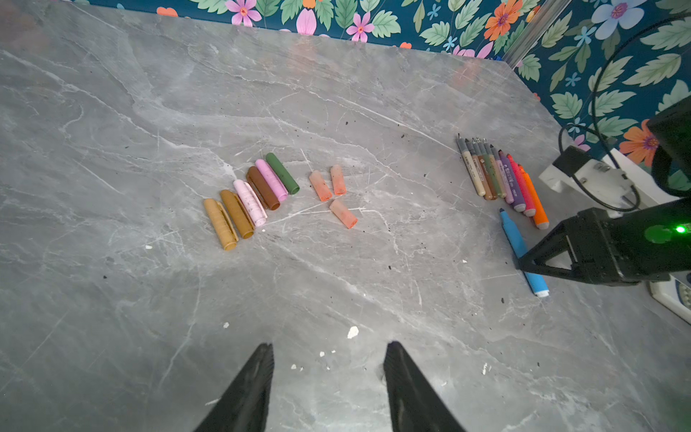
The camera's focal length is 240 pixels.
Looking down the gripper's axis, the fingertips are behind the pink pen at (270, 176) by 0.22 meters.
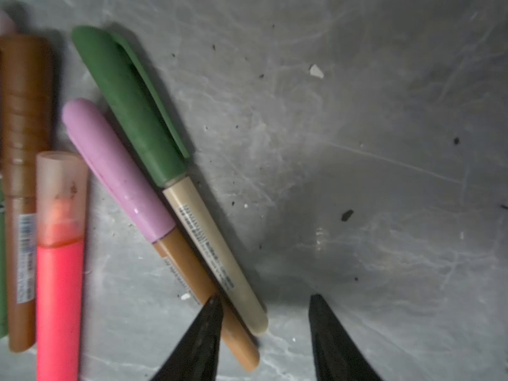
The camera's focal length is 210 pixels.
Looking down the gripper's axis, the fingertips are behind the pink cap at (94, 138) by 0.02 meters.
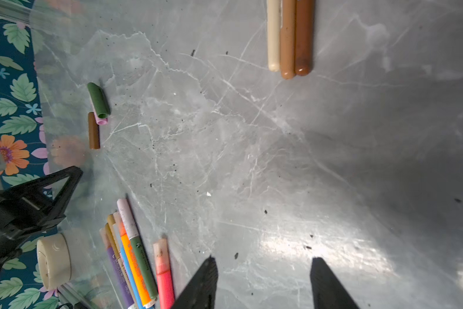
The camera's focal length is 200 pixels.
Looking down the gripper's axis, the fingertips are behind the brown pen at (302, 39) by 0.08 meters.
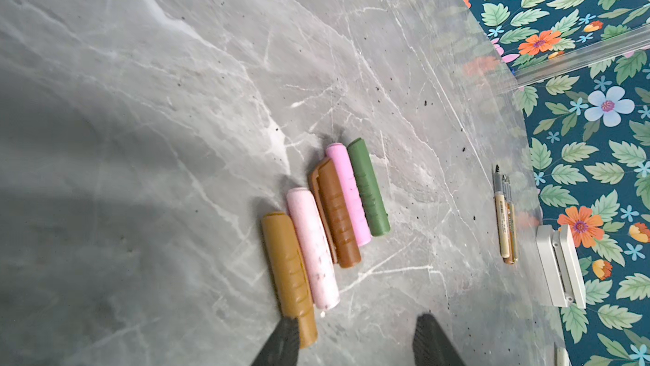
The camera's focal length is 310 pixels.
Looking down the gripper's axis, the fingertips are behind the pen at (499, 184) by 0.32 meters.
